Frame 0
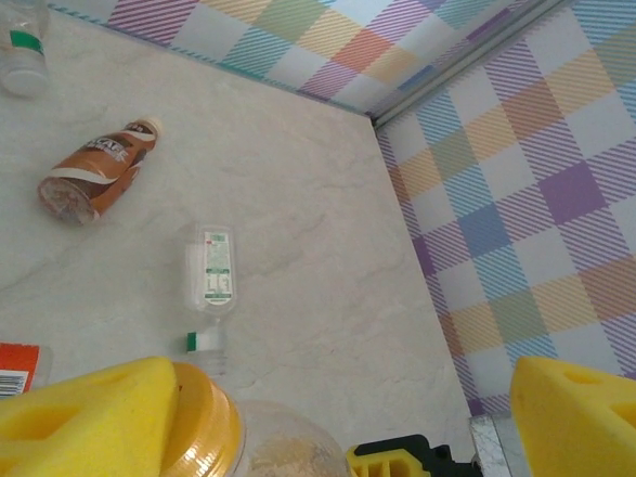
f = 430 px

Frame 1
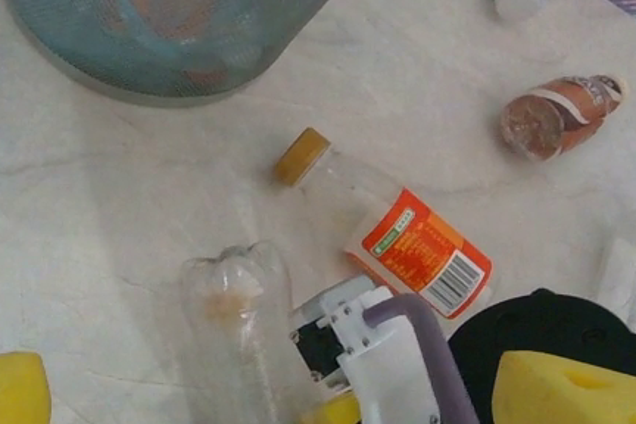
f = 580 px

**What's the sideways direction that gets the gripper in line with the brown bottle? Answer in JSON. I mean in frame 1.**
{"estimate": "right"}

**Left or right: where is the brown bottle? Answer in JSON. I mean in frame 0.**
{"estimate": "left"}

